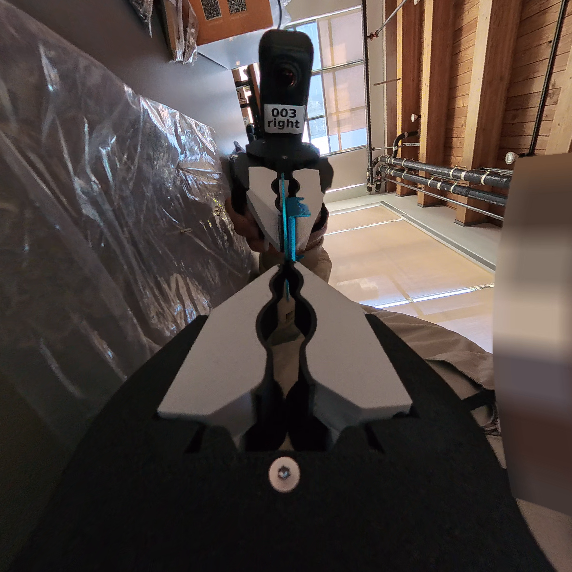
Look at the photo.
The point at (515, 132) sits 2.96 m from the camera.
From the lens, the point at (558, 27) is about 2.26 m away.
The actual distance between the point at (515, 132) and the point at (417, 173) is close to 1.61 m.
Measured from the camera, the point at (481, 254) is 2.91 m away.
